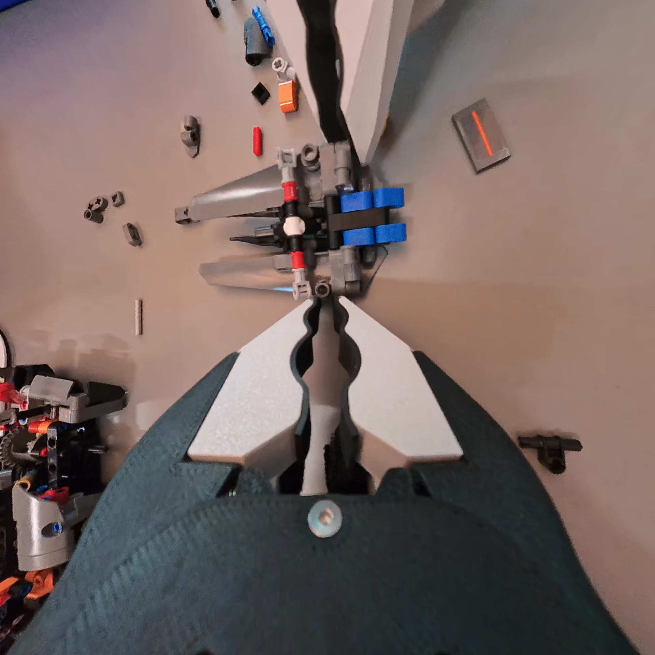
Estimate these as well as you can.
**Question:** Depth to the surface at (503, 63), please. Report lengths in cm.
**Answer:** around 13.4 cm

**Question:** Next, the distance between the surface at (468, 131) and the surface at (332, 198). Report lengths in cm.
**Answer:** around 7.6 cm

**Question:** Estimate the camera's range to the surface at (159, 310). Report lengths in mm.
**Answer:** around 184 mm

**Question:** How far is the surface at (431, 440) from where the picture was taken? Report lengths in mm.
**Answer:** around 66 mm

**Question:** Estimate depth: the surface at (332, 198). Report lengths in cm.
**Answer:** around 13.4 cm

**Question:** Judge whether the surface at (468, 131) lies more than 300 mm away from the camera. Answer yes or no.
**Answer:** no

